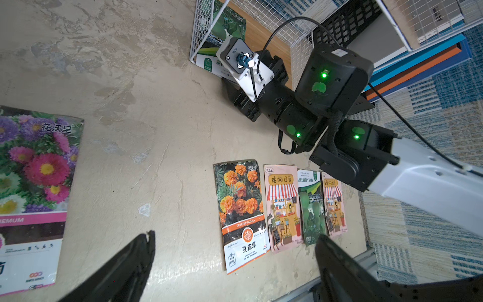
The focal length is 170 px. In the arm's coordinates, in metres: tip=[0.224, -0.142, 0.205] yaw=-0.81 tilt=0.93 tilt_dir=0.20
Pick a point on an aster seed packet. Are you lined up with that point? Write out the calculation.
Aster seed packet: pixel (34, 183)
Going straight down, the gripper lands at: (156, 215)
Offset right in the image ≈ -0.129 m
Offset up in the image ≈ 0.037 m
Image right, in the arm's axes = (cos(yaw), sin(yaw)) = (cos(-0.81), sin(-0.81)) = (0.689, -0.724)
Image up, in the arm's axes = (-sin(yaw), cos(yaw)) = (0.724, 0.689)
Move = offset right × image right + offset up × image up = -0.129 × (0.689, -0.724) + 0.037 × (0.724, 0.689) = (-0.062, 0.119) m
Target = tip + move = (0.224, -0.142) + (-0.062, 0.119) = (0.162, -0.023) m
Length of the move = √((-0.062)² + 0.119²) = 0.134 m
Lined up (within 0.02 m)? 0.134 ≥ 0.02, so no
